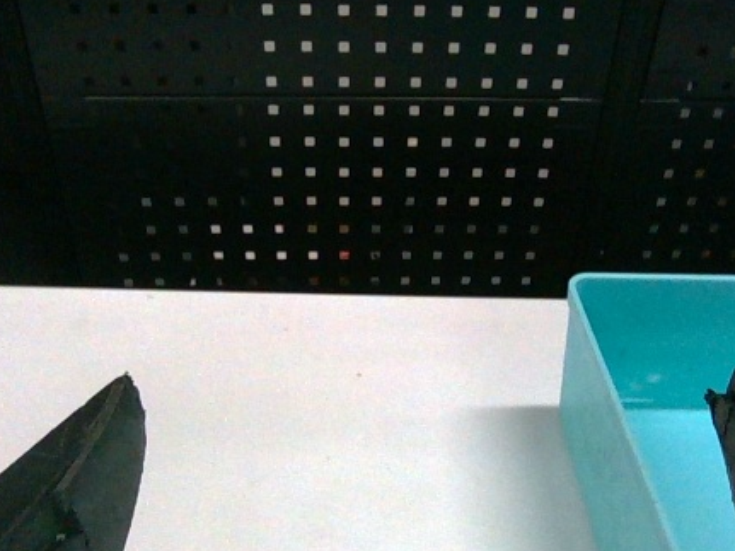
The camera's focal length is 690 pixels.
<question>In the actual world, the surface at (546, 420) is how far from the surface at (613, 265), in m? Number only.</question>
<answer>0.444</answer>
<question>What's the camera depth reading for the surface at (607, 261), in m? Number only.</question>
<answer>0.825</answer>
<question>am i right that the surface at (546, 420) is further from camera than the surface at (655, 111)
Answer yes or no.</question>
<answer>no</answer>
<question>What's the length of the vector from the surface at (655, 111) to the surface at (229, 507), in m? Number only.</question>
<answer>0.597</answer>
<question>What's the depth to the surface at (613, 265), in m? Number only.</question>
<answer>0.828</answer>
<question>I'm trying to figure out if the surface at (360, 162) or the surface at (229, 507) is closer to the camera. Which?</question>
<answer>surface at (229, 507)</answer>
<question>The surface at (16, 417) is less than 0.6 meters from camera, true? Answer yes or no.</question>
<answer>yes</answer>
